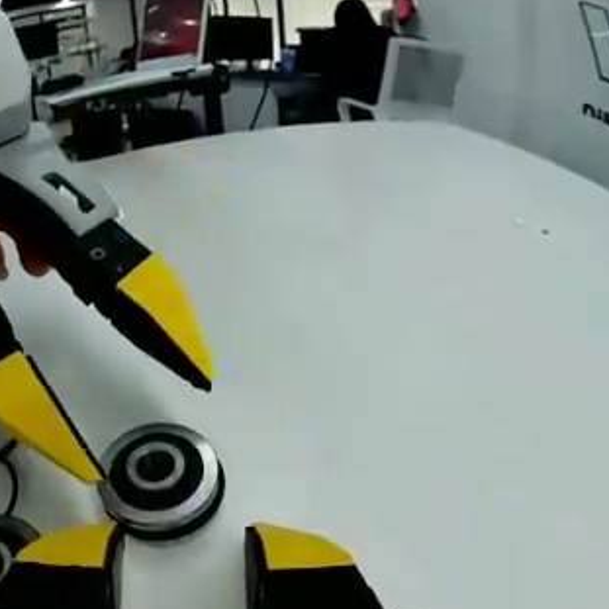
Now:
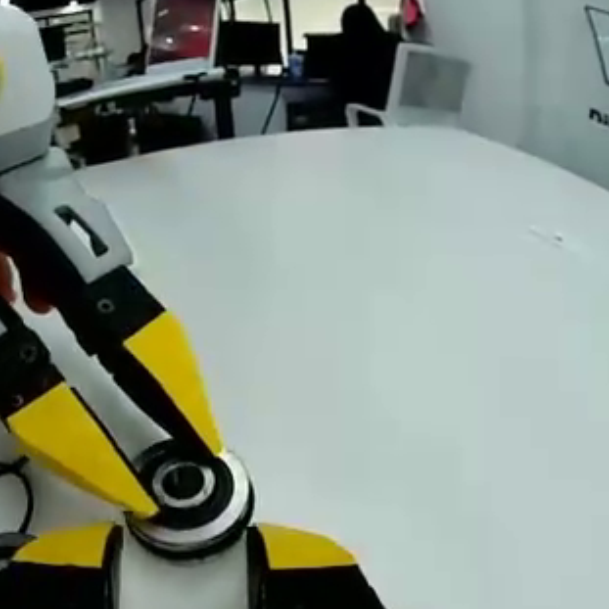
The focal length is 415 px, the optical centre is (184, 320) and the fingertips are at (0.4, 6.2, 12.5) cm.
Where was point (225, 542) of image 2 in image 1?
[196, 522]
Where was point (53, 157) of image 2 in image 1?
[35, 133]
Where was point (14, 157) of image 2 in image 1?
out of view
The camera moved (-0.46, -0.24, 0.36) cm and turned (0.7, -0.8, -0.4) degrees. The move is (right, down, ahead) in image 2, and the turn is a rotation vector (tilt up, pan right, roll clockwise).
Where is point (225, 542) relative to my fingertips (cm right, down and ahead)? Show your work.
Same point in image 1: (196, 522)
Lens distortion: too large to triangulate
Depth ~ 11.2 cm
Right of the camera ~ 1.2 cm
Down from the camera ~ 6.7 cm
From the fingertips = (right, down, depth) - fingertips = (1.2, 6.7, 11.2) - (0.4, 6.2, 12.5) = (0.8, 0.5, -1.3) cm
Would closing now pinch that exact spot? yes
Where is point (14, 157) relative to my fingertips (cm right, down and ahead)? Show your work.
Same point in image 1: out of view, so can't triangulate
Depth ~ 13.3 cm
Right of the camera ~ -6.2 cm
Down from the camera ~ -5.9 cm
From the fingertips = (right, down, depth) - fingertips = (-6.2, -5.9, 13.3) - (0.4, 6.2, 12.5) = (-6.6, -12.1, 0.8) cm
Would closing now pinch that exact spot? no
